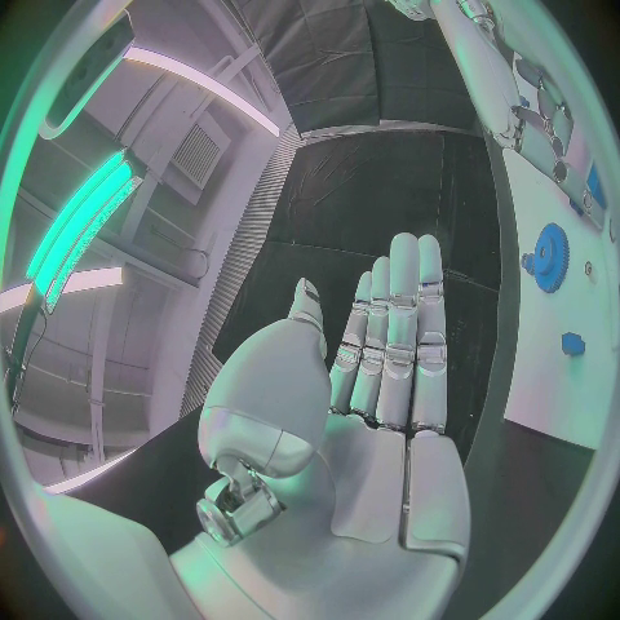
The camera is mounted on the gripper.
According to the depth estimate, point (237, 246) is 5 ft from the camera.
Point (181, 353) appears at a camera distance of 5 ft.
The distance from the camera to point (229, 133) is 6 ft.
